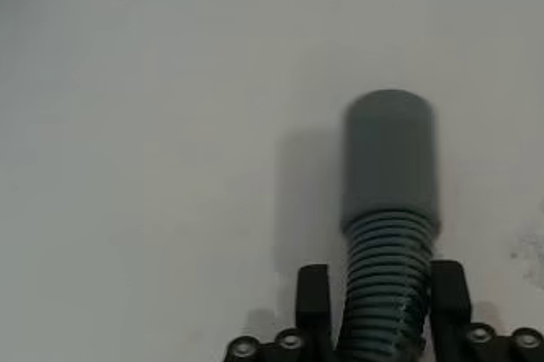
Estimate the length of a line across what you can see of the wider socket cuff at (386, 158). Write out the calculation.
Actual size ≈ 2.6 cm
Edges: (343, 158), (436, 158)
Apparent size = 436 − 343 = 93 px
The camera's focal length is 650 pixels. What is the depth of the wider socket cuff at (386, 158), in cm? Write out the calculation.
Distance = focal length × actual size ÷ apparent size = 650 × 2.6 ÷ 93 = 18.2 cm
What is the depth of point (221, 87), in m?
0.20
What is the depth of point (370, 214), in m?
0.18
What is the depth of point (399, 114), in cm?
18.4
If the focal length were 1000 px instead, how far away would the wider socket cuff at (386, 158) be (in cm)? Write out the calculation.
Distance = focal length × actual size ÷ apparent size = 1000 × 2.6 ÷ 93 = 28.0 cm
